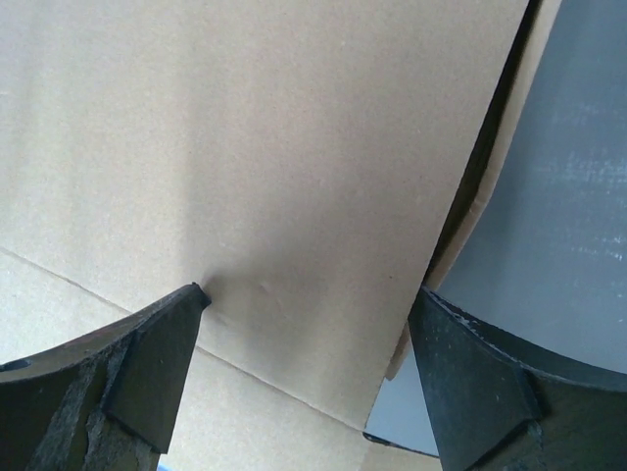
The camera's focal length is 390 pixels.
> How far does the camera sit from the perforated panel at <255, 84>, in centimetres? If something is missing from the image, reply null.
null
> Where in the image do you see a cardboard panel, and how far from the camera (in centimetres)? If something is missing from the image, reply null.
<274, 148>, 13.1 centimetres
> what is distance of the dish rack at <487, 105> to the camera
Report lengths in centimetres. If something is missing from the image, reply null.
null
